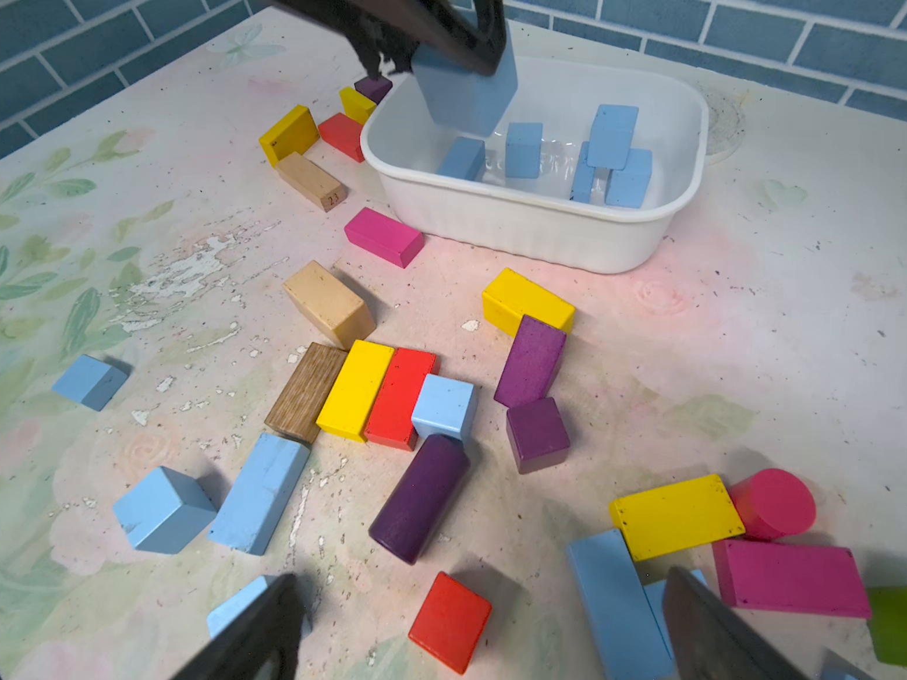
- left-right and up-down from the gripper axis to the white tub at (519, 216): right 3 cm, up 5 cm
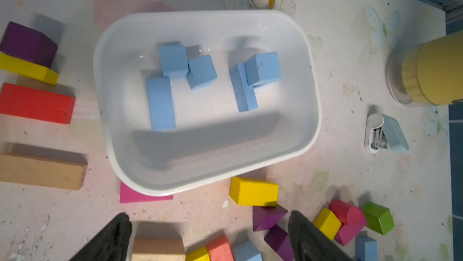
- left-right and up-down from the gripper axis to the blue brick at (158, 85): left 6 cm, up 2 cm
